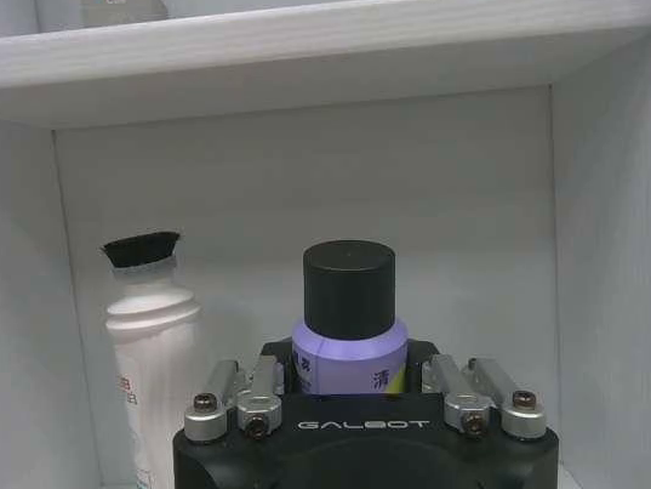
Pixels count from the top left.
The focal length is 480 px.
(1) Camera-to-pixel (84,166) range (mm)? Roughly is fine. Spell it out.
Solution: two hundred sixty-four millimetres
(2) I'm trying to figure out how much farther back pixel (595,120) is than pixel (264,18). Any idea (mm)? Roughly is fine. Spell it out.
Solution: thirty-six millimetres
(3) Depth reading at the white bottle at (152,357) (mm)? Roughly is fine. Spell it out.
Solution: one hundred ninety-three millimetres
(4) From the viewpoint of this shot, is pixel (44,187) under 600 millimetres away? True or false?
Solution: true
